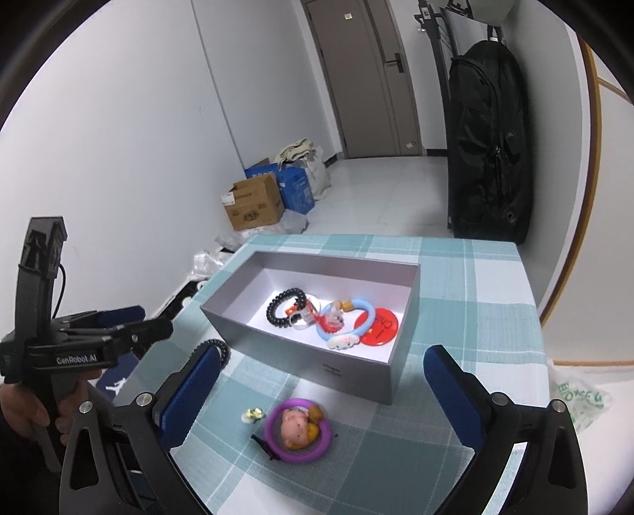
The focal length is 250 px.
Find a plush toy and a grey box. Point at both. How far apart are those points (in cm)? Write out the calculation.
Plush toy: at (300, 422), depth ≈ 14.8 cm
Grey box: at (368, 372), depth ≈ 13.9 cm
Gap across the image ≈ 6.2 cm
Depth gap = 14.8 - 13.9 = 0.9 cm
Distance = sqrt(gap across the image^2 + depth gap^2) = sqrt(6.2^2 + 0.9^2) = 6.3 cm
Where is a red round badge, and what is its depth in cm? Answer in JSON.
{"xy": [384, 329], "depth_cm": 21.1}
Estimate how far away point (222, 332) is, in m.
0.22
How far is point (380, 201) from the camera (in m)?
1.42
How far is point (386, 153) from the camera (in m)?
2.21
